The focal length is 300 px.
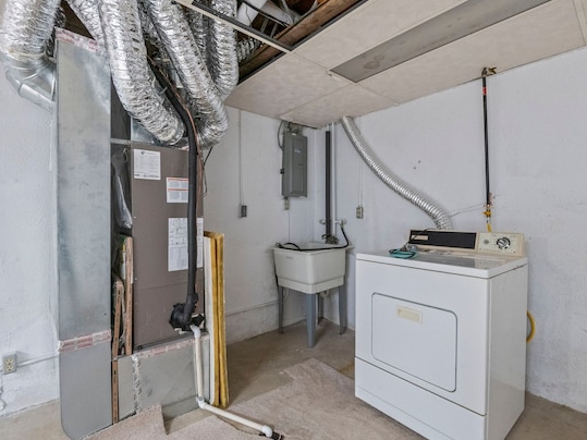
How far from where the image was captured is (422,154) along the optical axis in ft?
8.19

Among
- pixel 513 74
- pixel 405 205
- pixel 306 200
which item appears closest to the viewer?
pixel 513 74

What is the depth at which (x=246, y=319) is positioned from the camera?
2.99m

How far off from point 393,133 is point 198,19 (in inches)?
70.1

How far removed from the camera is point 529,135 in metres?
1.90

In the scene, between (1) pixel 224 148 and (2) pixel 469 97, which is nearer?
(2) pixel 469 97

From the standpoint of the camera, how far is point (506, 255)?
1.68 metres

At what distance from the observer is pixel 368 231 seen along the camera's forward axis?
2.97m

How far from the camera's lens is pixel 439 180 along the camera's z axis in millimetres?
2383

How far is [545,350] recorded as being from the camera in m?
1.83

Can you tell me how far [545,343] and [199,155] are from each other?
8.37 feet

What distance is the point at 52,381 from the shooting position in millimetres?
2058

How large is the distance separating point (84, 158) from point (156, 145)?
379 millimetres

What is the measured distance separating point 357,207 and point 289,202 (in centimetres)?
76

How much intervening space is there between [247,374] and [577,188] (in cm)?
256

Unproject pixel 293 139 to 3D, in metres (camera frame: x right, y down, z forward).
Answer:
(0.01, -0.85, 3.18)

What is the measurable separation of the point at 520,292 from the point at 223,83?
7.02 ft

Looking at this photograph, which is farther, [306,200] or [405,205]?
[306,200]

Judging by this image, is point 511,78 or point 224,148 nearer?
point 511,78

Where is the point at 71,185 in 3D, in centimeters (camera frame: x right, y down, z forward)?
(-113, -17, 162)

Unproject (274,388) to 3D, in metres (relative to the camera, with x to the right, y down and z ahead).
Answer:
(-0.12, 1.18, 2.10)

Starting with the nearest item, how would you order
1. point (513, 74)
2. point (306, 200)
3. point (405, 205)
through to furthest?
point (513, 74)
point (405, 205)
point (306, 200)

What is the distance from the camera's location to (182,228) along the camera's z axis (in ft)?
6.21
